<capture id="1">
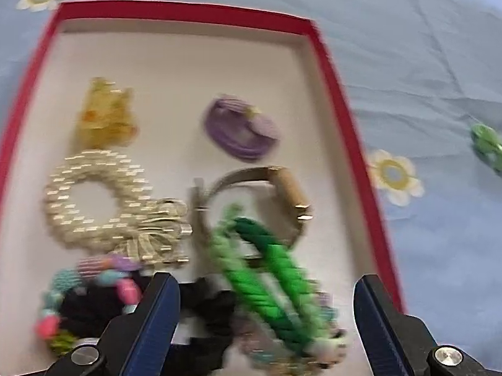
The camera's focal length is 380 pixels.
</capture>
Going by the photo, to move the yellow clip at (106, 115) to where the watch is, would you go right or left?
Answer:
Right
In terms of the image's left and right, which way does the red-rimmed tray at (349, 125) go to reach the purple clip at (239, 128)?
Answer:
Left
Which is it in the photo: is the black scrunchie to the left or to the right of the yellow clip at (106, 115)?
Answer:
Right
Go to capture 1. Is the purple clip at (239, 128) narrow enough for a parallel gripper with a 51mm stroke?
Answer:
Yep
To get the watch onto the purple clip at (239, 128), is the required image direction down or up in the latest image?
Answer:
Up
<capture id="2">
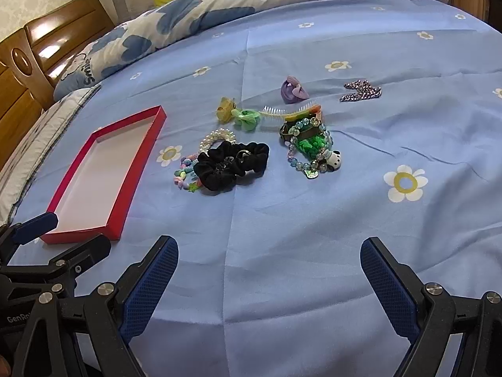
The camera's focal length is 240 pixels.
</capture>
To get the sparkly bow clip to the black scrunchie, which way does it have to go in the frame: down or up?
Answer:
Down
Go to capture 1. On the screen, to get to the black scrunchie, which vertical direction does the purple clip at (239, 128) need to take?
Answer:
Down
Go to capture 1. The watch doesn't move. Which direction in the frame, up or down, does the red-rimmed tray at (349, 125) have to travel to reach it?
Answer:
Down
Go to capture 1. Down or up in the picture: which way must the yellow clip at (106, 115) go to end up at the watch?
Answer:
Down
